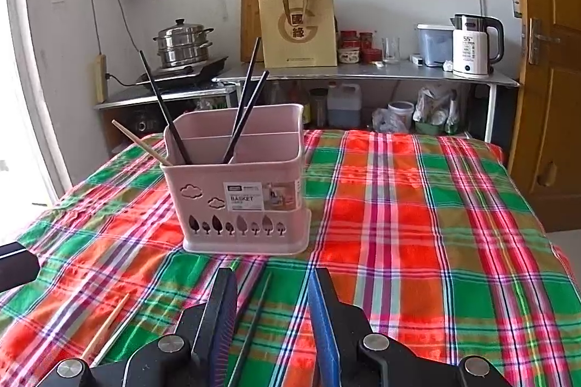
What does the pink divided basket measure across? 14.2 cm
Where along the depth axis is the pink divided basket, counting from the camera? 33.8 cm
